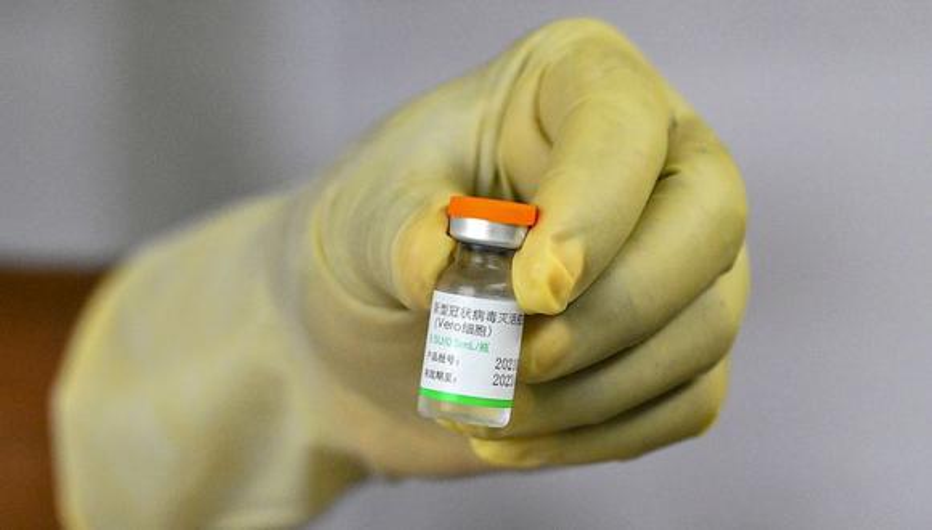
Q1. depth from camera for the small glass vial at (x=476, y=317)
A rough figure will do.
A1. I'd say 0.29m.

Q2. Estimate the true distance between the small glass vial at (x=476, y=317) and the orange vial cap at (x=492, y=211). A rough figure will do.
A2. I get 0.02m.

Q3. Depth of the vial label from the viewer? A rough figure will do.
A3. That's 0.29m.

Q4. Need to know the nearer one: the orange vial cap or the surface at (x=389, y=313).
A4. The nearer one is the orange vial cap.

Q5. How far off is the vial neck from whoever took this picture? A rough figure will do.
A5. The camera is 0.30m from the vial neck.

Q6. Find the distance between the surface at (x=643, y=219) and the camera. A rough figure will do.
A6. The surface at (x=643, y=219) sits about 0.32m away.

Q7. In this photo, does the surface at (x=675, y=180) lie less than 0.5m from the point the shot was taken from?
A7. yes

